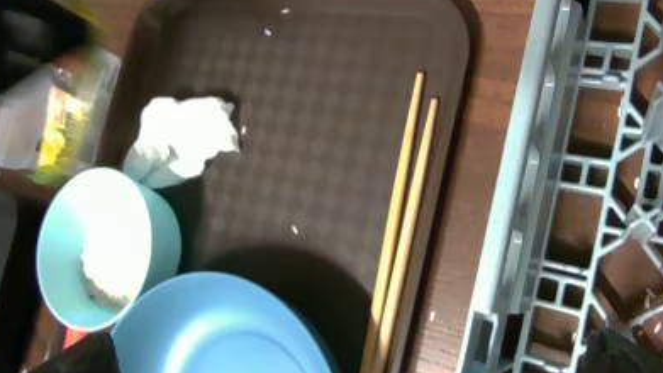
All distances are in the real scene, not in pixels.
- range the spot at pixel [394, 58] to the spot at pixel [333, 209]: 112 mm
- the spot at pixel [333, 209] observed depth: 378 mm
- true distance the spot at pixel [635, 148] to the spot at pixel [82, 319]: 395 mm
- dist the spot at pixel [451, 60] to the spot at pixel [33, 165]: 333 mm
- d_depth(the spot at pixel [419, 273], the spot at pixel [635, 148]): 54 mm
